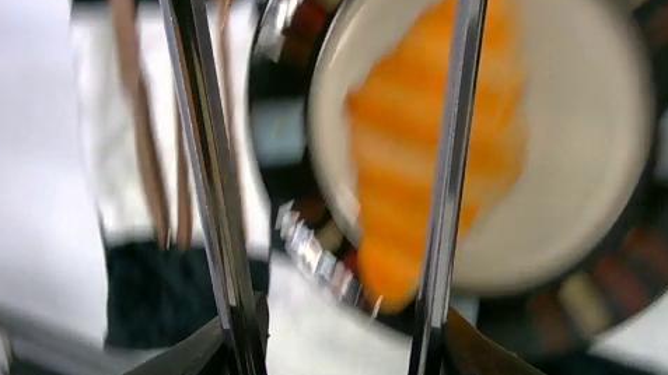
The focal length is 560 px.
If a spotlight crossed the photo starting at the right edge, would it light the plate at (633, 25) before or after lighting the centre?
Before
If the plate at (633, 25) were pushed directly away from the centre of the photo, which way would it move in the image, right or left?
Right
